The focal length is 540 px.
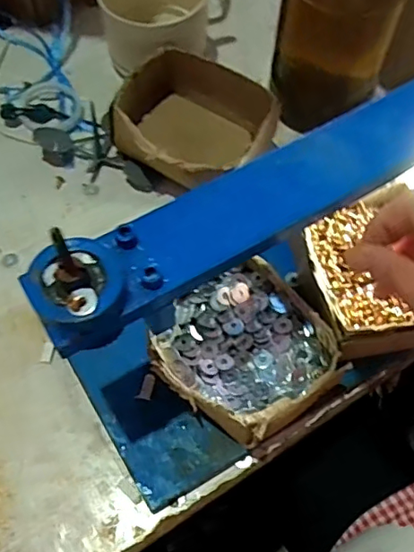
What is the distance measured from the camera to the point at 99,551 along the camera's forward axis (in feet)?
1.243

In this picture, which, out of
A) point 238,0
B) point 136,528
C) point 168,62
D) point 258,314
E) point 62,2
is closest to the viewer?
point 136,528

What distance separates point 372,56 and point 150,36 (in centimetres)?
20.7

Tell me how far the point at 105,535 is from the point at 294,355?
0.196m

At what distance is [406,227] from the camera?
315mm

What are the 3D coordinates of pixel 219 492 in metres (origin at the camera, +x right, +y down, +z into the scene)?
(0.009, 0.168, 0.408)

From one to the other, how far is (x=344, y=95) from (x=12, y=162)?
1.095 ft

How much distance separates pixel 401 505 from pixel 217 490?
193mm

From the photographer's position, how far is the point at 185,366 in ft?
1.355

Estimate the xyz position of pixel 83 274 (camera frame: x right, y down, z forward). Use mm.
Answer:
(-60, 0, 267)

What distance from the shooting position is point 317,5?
0.480m

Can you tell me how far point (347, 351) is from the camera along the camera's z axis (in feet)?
1.286

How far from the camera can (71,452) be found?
0.414 meters

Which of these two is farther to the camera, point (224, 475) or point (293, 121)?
point (293, 121)

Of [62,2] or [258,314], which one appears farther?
[62,2]

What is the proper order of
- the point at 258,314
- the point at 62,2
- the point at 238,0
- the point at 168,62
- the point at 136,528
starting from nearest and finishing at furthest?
the point at 136,528
the point at 258,314
the point at 168,62
the point at 62,2
the point at 238,0

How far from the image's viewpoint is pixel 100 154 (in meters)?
0.547

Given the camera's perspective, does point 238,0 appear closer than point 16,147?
No

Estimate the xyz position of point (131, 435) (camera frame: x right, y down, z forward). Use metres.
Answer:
(-0.059, 0.124, 0.410)

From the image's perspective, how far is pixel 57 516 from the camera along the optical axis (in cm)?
39.0

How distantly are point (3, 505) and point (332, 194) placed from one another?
0.324 metres

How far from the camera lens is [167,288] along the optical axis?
290 mm

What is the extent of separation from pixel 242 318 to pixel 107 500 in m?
0.174
